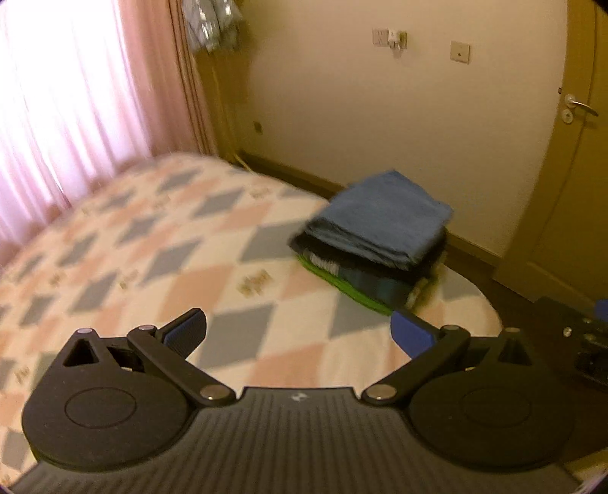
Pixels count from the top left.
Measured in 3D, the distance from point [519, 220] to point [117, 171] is 2.41 m.
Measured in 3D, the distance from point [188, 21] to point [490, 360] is 1.92 m.
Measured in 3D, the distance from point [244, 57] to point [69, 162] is 1.41 m.
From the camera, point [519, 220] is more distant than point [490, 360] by 1.05 m.
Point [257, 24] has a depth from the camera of 1.47 m.
